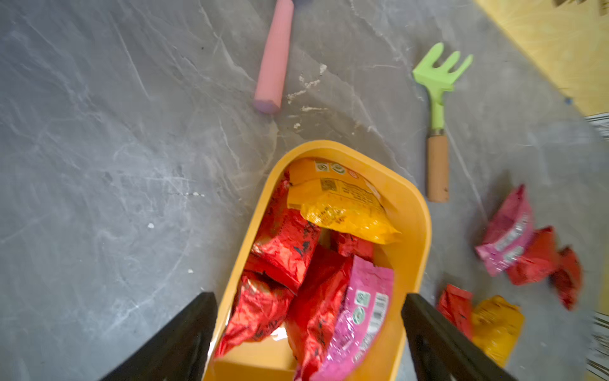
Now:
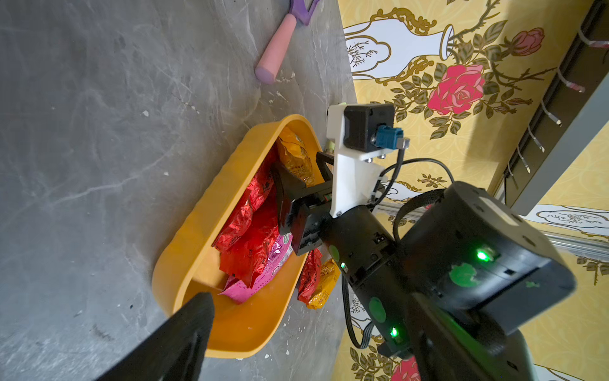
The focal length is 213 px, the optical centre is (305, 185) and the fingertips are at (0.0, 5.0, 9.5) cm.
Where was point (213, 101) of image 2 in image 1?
[216, 174]
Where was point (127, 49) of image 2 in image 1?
[114, 180]
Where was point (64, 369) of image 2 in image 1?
out of view
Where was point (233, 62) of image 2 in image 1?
[225, 116]
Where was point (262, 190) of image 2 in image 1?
[297, 253]
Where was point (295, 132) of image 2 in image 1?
[328, 161]
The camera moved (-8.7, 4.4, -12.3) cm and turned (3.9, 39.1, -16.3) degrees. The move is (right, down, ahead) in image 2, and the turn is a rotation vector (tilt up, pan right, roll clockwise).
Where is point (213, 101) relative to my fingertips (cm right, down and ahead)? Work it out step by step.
Same point in image 1: (216, 174)
Lens distortion: small
Without the rotation = (216, 174) rotated by (-3.9, -39.1, 16.3) degrees = (-69, 105)
Shift in x = -69 - 213 = -282 px
Pixels from centre = -69 - 305 = -374 px
Depth = (focal length × move right - pixels from centre × move ahead) / shift = (213 × (-8.7) - (-374) × (-12.3)) / (-282) = (-1853.1 - 4600.2) / (-282) = -6453.3 / (-282) = 22.9 cm
Right of the camera ≈ -9.9 cm
Down from the camera ≈ -8.4 cm
From the fingertips = (right, down, depth) - fingertips = (-9.9, -8.4, 22.9) - (0.0, 5.0, 9.5) = (-9.9, -13.4, 13.4) cm
Between the fingers? no
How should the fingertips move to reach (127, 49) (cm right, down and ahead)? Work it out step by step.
Same point in image 1: (114, 180)
Lens distortion: small
Without the rotation = (114, 180) rotated by (-3.9, -39.1, 16.3) degrees = (-887, -98)
Shift in x = -887 - 127 = -1014 px
Pixels from centre = -887 - 305 = -1192 px
Depth = (focal length × move right - pixels from centre × move ahead) / shift = (213 × (-8.7) - (-1192) × (-12.3)) / (-1014) = (-1853.1 - 14661.6) / (-1014) = -16514.7 / (-1014) = 16.3 cm
Right of the camera ≈ -13.7 cm
Down from the camera ≈ -9.7 cm
From the fingertips = (right, down, depth) - fingertips = (-13.7, -9.7, 16.3) - (0.0, 5.0, 9.5) = (-13.7, -14.7, 6.8) cm
Between the fingers? no
